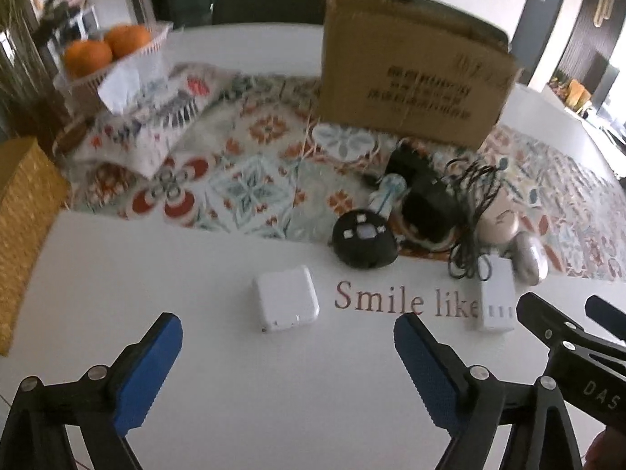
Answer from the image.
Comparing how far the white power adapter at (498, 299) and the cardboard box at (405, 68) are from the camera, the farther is the cardboard box.
